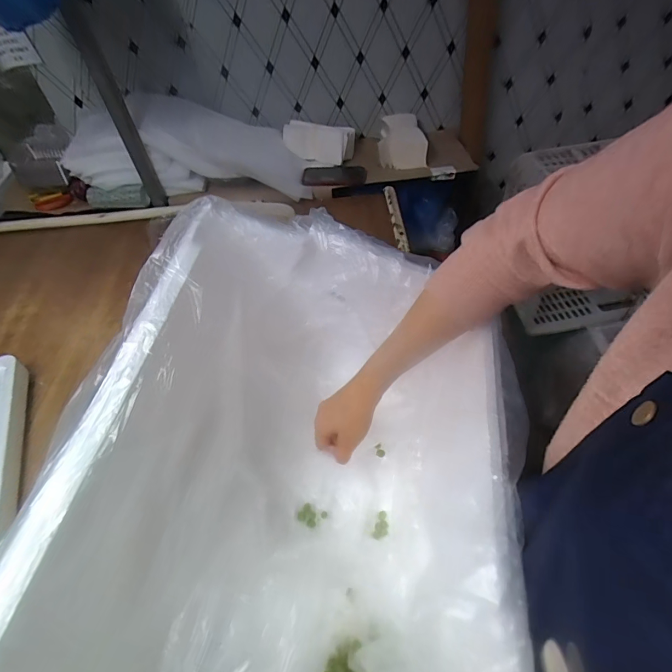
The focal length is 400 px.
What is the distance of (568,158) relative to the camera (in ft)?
3.88

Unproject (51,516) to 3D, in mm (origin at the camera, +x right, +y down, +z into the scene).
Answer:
(-177, 112, 249)

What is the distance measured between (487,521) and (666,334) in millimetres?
194

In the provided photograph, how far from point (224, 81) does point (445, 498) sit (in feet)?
3.58

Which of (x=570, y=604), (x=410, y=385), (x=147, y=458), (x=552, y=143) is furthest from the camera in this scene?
(x=552, y=143)

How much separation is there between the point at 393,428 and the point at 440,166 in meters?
0.83

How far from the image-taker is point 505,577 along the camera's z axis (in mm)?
289

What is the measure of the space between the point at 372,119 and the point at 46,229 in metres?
0.92

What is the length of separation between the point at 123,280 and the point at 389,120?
0.83 m

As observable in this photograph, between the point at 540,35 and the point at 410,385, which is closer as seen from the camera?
the point at 410,385

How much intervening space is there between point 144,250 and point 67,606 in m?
0.82

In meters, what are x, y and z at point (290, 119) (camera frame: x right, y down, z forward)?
(-0.125, -0.599, 1.108)

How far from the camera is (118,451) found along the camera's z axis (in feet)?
0.92

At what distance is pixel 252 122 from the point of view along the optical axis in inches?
43.62

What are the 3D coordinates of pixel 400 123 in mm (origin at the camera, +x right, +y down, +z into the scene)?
(181, -597, 1125)

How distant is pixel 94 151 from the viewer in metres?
0.94

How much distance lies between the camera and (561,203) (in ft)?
0.98

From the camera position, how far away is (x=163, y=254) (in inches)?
14.69

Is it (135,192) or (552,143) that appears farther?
(552,143)

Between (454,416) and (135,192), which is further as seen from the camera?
(135,192)

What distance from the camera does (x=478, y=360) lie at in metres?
0.41

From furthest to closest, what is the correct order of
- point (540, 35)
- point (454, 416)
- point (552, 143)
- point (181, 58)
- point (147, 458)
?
point (552, 143) → point (540, 35) → point (181, 58) → point (454, 416) → point (147, 458)

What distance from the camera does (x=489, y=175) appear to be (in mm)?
1366
